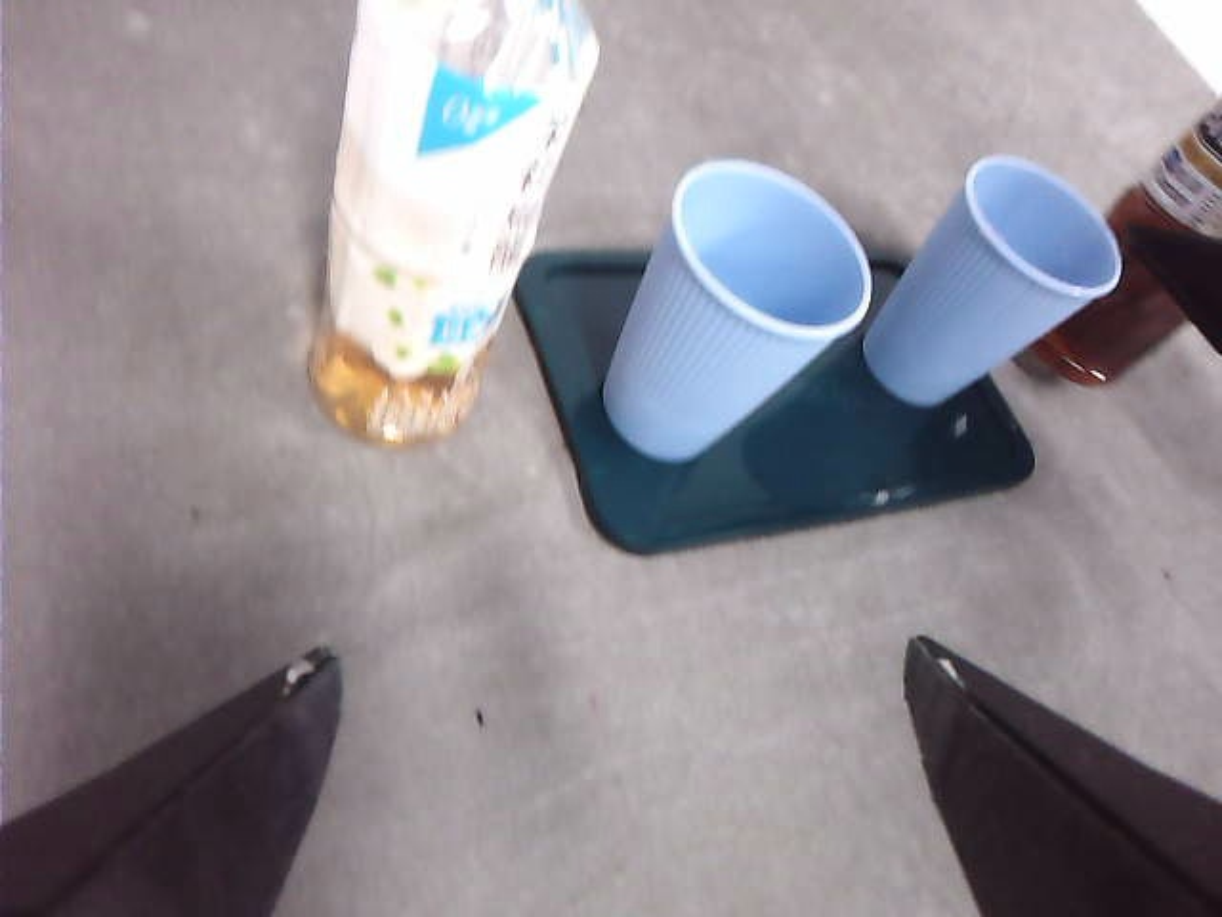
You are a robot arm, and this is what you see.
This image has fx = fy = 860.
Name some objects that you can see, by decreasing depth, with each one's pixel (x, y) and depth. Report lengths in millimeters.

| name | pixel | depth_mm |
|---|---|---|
| light blue plastic cup | [1018, 251] | 441 |
| dark green tray | [833, 444] | 433 |
| brown bottle | [1180, 195] | 411 |
| light blue plastic cup | [751, 274] | 370 |
| clear plastic bottle | [459, 117] | 223 |

